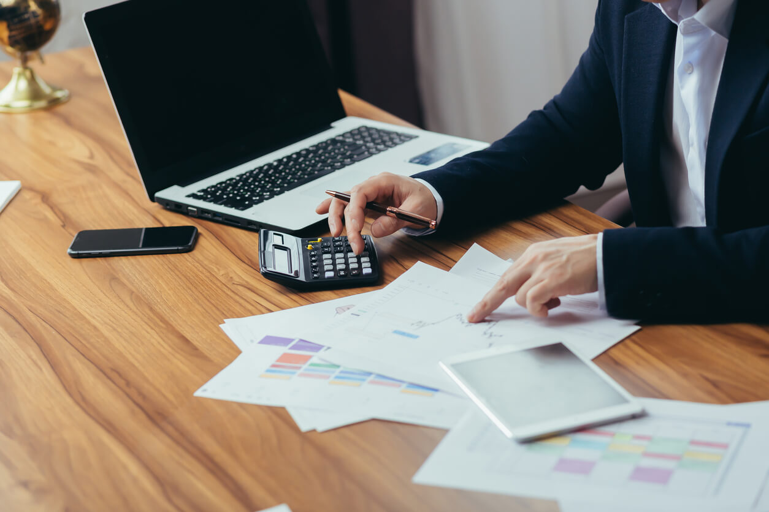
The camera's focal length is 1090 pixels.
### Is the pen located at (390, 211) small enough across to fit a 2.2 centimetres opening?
yep

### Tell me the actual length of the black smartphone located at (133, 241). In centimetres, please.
14.1

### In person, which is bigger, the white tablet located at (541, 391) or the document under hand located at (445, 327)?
document under hand

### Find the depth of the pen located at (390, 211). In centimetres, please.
118.4

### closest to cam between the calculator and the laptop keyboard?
calculator

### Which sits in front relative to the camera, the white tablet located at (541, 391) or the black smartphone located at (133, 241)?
white tablet

